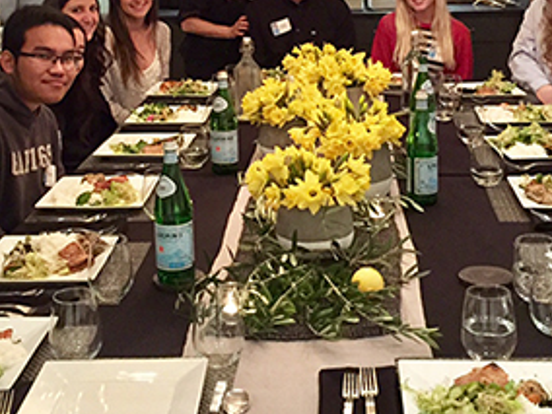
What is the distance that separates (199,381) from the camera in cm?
141

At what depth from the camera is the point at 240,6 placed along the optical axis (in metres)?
5.10

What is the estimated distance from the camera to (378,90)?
304cm

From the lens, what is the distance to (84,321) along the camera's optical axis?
1.52 meters

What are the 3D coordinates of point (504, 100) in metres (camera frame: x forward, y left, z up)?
(3.83, -0.84, 0.39)

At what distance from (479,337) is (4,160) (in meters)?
1.57

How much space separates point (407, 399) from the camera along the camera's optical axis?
133cm

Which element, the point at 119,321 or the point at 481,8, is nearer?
the point at 119,321

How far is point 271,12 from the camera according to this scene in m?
4.92

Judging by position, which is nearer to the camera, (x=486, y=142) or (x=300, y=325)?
(x=300, y=325)

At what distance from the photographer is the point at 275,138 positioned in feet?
8.56

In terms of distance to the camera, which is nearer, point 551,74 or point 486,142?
point 486,142

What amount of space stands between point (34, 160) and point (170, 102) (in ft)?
4.06

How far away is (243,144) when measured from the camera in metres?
3.23

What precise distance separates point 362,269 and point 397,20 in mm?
2912

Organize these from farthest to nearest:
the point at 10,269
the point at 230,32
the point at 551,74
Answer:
the point at 230,32, the point at 551,74, the point at 10,269

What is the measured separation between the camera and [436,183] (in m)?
2.34

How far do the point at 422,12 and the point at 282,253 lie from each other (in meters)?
2.88

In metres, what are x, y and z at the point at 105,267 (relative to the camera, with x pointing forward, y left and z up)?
(1.95, 0.32, -0.11)

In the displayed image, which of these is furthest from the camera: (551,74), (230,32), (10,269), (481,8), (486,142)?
(481,8)

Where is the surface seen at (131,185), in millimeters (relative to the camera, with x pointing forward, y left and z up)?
(2445, 340, 50)

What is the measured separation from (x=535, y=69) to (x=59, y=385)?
322 centimetres

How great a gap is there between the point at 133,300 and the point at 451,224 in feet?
2.47
